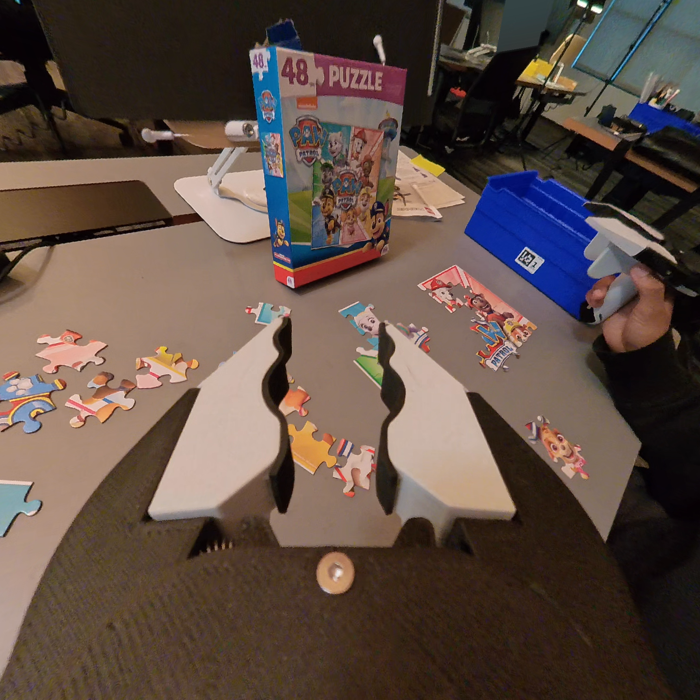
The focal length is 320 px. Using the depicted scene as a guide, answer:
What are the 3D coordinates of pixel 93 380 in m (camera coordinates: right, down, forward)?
(-0.217, 0.026, 0.261)

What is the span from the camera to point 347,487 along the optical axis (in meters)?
0.268

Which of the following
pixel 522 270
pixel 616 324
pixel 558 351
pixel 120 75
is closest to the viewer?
pixel 120 75

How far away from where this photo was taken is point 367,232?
432 mm

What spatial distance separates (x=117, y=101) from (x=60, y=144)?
79.38 inches

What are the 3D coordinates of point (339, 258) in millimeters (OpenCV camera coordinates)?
(-14, -118, 415)

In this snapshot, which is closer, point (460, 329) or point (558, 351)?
point (460, 329)

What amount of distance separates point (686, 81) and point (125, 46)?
302.10 inches

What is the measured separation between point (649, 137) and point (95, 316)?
1900mm

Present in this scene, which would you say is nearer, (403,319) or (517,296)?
(403,319)

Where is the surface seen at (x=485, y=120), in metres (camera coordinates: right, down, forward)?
(0.960, -1.627, 2.331)

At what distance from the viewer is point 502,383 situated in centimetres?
40.4

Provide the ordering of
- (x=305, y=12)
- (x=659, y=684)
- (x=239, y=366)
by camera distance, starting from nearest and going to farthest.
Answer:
(x=659, y=684)
(x=239, y=366)
(x=305, y=12)

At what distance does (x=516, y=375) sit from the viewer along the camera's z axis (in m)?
0.421

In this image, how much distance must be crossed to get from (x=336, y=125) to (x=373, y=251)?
162 mm

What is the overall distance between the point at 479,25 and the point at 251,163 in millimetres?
3554

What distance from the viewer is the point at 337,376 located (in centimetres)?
33.8

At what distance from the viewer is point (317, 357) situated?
1.136 ft

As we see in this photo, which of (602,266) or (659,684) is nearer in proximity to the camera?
(659,684)

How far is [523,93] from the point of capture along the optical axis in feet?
14.081

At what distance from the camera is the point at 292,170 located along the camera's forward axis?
31.8 cm

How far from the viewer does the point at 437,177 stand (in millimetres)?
794

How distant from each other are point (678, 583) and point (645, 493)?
0.598 feet
